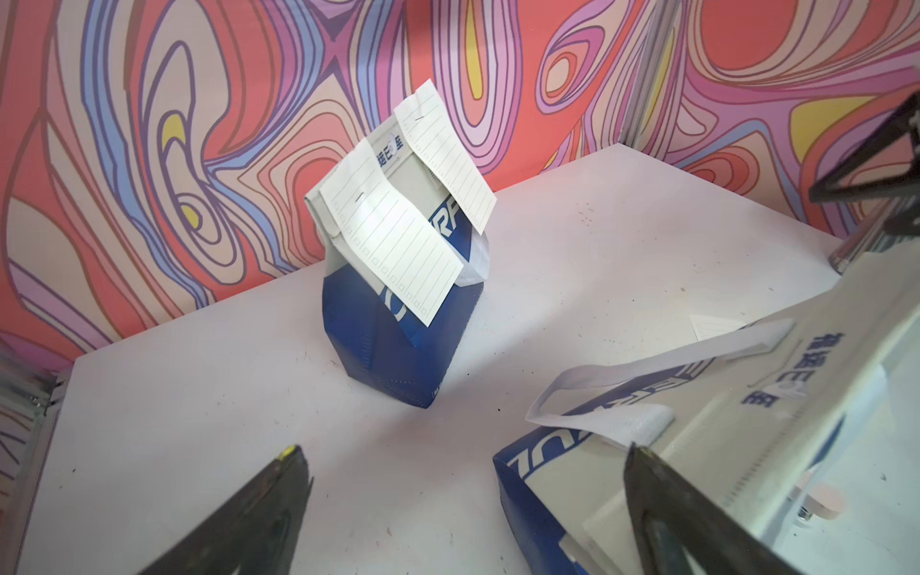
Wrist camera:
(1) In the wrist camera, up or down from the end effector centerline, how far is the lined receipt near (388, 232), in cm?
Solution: Up: 0.4 centimetres
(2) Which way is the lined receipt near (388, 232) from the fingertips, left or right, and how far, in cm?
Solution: Left: 6.0 centimetres
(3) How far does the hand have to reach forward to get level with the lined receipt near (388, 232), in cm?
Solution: 18.9 centimetres
